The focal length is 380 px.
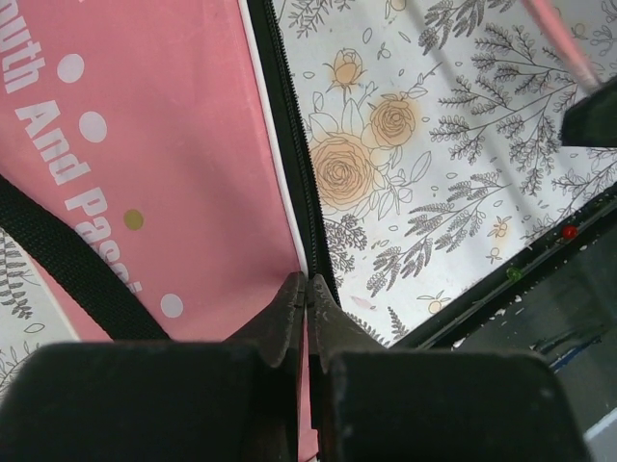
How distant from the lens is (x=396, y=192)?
8.61 inches

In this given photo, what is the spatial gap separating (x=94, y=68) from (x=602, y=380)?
0.35 meters

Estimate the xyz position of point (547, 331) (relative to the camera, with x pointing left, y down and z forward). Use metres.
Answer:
(-0.159, 0.065, 0.250)

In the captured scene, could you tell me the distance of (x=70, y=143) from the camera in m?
0.14

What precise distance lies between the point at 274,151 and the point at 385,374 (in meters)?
0.12

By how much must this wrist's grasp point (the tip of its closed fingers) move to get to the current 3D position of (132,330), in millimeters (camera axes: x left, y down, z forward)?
(72, 21, 7)

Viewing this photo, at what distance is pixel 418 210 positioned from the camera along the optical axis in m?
0.22

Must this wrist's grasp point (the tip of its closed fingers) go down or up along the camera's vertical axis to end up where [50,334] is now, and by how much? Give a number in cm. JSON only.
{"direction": "down", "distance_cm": 3.3}

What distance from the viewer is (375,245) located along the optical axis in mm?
221

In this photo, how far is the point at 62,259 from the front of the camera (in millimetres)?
153

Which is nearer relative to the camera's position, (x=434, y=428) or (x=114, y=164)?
(x=434, y=428)

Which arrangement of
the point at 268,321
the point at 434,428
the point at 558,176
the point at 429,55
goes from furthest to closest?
the point at 558,176, the point at 429,55, the point at 268,321, the point at 434,428

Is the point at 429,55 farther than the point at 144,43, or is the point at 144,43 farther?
the point at 429,55

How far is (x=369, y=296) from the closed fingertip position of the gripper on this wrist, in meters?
0.09

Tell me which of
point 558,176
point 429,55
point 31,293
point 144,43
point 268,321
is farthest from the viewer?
point 558,176

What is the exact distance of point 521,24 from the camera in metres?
0.22

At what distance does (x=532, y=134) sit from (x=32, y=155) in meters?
0.26

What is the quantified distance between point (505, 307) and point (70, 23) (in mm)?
268

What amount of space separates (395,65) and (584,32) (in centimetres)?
12.5

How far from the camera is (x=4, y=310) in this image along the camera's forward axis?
0.19m

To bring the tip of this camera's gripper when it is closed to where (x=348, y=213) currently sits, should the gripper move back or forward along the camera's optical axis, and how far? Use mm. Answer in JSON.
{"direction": "forward", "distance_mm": 66}

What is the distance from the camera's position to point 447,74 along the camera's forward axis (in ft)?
0.71

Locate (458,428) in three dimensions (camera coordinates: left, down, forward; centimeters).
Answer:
(-1.2, 1.5, 3.0)

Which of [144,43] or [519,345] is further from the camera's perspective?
[519,345]

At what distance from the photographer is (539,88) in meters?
0.23

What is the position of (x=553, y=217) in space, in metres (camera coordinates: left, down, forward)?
(-0.158, -0.011, 0.241)

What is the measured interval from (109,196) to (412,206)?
0.16 m
